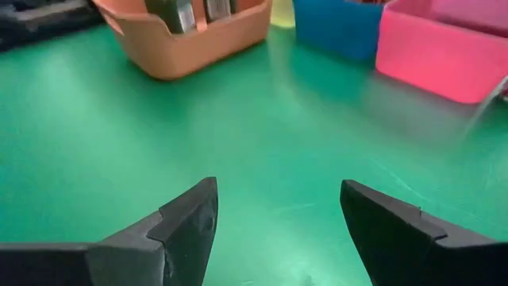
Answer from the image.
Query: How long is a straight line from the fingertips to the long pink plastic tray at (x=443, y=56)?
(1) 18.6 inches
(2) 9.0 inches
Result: (2)
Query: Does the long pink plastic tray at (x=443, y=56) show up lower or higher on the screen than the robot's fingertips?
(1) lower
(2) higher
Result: (2)
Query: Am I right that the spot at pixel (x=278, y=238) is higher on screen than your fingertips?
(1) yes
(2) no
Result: (2)
